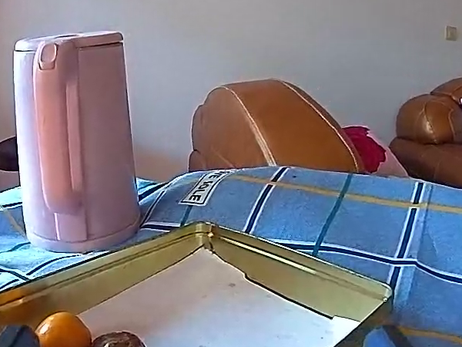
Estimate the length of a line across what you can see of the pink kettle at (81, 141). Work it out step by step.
Physical span: about 12.5 cm
Opposite edges: (17, 148), (131, 137)
Span in pixels = sqrt((131 - 17)^2 + (148 - 137)^2) = 115 px
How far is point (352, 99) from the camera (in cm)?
258.7
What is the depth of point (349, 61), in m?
2.517
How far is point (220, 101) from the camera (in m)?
1.674
